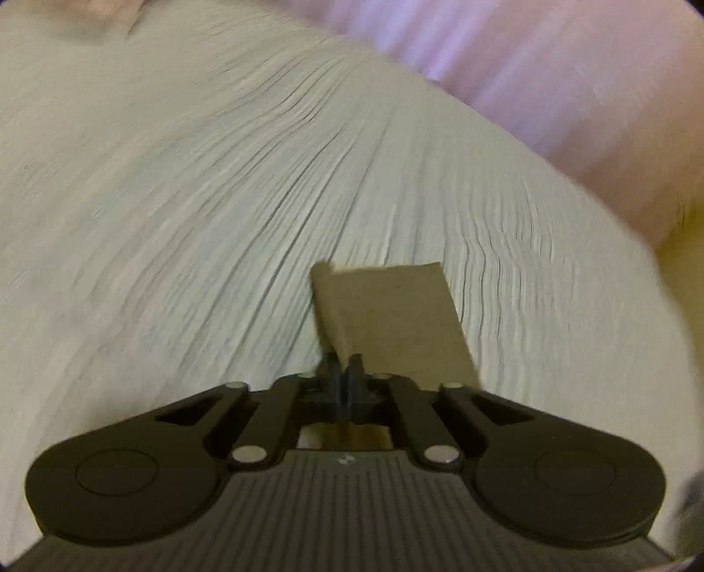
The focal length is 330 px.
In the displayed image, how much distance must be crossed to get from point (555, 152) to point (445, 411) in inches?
49.46

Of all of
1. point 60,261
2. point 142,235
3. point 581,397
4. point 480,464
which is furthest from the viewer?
point 581,397

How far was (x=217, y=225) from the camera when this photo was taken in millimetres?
162

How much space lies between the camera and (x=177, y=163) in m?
0.173

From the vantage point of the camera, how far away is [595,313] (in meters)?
0.261

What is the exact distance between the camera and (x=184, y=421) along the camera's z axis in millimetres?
78

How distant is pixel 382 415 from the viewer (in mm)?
100

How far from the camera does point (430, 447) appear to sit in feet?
0.211

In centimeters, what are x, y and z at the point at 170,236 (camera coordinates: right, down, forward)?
(-8.7, -2.9, 14.9)

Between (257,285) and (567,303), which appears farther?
(567,303)

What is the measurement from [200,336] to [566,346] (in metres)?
0.248

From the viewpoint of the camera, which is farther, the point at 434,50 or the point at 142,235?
the point at 434,50

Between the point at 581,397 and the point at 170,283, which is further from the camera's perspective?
the point at 581,397

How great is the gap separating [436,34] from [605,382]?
99.7 centimetres

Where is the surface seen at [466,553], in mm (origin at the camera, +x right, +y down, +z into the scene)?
(19, 40, 37)

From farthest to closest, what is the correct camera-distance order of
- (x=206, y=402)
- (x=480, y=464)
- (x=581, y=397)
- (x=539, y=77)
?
(x=539, y=77) > (x=581, y=397) > (x=206, y=402) > (x=480, y=464)

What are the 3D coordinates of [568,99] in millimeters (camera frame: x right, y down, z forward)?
(755, -652, 779)

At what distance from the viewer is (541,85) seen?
77.6 cm

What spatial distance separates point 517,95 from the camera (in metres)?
0.828

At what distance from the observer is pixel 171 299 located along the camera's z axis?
0.438 ft

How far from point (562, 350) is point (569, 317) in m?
0.043

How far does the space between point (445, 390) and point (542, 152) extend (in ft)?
4.033

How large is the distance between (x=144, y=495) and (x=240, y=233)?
0.457ft
